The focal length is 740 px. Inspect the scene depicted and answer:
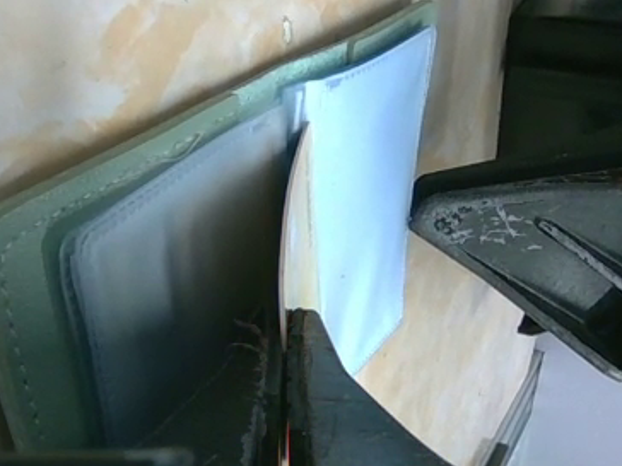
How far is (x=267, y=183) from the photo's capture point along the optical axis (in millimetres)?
150

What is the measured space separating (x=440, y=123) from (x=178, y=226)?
16.4 centimetres

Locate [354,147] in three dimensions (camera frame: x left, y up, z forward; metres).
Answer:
(-0.010, 0.021, 0.181)

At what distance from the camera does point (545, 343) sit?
853 millimetres

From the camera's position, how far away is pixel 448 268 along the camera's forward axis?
332 mm

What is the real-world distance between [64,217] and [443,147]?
0.655ft

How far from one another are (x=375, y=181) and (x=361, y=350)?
0.050 m

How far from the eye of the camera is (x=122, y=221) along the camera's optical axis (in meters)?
0.110

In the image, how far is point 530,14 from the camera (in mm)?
330

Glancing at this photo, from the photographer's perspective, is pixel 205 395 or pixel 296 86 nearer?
pixel 205 395

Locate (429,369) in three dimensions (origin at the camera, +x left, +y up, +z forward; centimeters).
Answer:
(-5.4, -6.3, 34.4)

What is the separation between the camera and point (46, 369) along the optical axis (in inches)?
4.01

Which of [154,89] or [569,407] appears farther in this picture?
[569,407]

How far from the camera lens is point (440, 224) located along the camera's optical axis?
0.705 feet

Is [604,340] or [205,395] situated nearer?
[205,395]

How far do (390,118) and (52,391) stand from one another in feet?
0.398

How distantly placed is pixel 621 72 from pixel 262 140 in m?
0.228

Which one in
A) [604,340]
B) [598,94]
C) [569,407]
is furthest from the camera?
[569,407]

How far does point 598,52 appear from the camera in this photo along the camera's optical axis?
31.8cm

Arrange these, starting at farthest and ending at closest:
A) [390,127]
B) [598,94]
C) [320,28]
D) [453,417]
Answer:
1. [453,417]
2. [598,94]
3. [390,127]
4. [320,28]

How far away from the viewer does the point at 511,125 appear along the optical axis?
0.358 m

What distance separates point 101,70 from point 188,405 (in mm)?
48

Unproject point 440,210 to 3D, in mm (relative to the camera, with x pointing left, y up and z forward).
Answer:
(-37, 6, 213)
